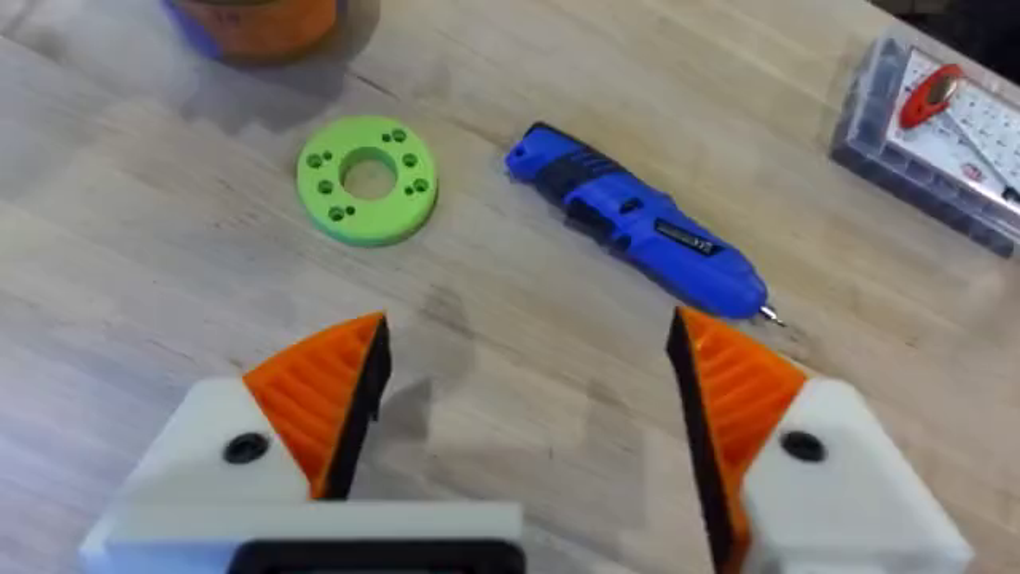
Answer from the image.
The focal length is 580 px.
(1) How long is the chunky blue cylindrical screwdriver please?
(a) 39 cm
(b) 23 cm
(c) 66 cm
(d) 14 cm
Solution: b
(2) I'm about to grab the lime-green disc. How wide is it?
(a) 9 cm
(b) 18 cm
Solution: a
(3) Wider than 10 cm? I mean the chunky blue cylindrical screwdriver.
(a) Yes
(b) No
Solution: b
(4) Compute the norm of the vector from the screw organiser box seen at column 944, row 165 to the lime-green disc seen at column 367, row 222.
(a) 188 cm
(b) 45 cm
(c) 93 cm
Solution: b
